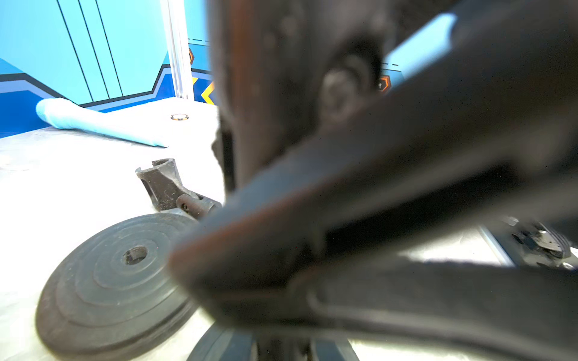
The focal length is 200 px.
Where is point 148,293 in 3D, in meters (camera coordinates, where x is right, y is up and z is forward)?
(-0.091, -0.074, 0.137)

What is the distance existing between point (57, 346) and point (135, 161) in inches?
9.44

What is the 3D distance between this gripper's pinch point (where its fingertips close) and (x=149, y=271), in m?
0.111

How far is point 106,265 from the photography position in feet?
0.485

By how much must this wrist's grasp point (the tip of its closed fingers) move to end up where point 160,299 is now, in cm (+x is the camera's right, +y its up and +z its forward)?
(-8.2, -2.7, 4.1)

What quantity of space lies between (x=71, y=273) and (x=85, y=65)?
50.0 cm

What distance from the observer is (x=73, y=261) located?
14.9cm

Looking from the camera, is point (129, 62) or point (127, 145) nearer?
point (127, 145)

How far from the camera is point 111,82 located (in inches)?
19.46

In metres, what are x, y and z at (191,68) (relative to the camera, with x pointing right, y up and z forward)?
(-0.302, 0.336, 0.668)

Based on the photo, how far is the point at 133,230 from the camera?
0.577ft

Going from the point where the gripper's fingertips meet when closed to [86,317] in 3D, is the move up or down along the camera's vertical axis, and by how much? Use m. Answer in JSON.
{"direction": "down", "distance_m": 0.030}

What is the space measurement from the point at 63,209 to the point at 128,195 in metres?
0.056

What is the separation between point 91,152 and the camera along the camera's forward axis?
1.026 feet

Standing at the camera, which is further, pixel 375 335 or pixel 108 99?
pixel 108 99

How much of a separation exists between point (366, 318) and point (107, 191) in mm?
311

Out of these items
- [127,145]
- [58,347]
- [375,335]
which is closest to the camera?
[375,335]

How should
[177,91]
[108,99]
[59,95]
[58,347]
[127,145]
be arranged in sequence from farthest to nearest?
1. [177,91]
2. [108,99]
3. [59,95]
4. [127,145]
5. [58,347]

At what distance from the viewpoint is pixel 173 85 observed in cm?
67.9

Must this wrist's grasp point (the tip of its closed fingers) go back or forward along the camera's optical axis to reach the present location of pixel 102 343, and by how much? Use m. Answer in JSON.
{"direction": "forward", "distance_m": 0.021}

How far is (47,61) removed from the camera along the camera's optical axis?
1.246 ft

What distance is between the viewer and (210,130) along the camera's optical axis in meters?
0.436

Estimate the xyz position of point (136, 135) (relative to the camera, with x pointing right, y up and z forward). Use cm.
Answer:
(-24.5, 6.5, 33.9)

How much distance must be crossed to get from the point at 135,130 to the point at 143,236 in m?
0.242

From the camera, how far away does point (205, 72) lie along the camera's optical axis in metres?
0.661

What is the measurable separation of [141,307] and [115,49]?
59.9 cm
